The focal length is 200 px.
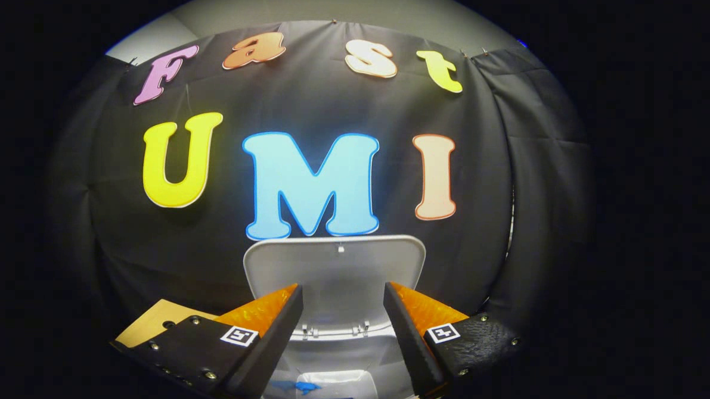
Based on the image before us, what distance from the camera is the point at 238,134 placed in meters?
0.365

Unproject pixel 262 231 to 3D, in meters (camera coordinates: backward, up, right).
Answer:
(-0.401, -0.085, -0.215)

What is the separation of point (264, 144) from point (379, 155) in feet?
0.900

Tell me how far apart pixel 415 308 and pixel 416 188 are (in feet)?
1.372

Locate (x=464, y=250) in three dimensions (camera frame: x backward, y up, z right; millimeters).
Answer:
(-535, -187, 364)

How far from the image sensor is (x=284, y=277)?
157 millimetres

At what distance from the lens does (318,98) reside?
402 mm

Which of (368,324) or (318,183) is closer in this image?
(368,324)

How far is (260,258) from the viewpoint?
146 mm

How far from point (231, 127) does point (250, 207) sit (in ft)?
0.762

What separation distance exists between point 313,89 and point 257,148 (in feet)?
0.723

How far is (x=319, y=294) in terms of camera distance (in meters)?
0.172

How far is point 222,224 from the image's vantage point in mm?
376

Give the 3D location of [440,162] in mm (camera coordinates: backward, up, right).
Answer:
(-491, 120, 244)

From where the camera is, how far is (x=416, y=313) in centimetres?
9.0

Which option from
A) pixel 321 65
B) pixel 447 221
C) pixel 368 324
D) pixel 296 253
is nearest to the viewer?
pixel 296 253

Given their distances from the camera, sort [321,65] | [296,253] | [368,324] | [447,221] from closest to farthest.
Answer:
[296,253]
[368,324]
[321,65]
[447,221]

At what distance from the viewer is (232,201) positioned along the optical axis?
37.9 cm

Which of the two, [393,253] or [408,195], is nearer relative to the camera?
[393,253]

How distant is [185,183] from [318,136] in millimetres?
365

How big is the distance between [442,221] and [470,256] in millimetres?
214

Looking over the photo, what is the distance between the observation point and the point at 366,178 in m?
0.447
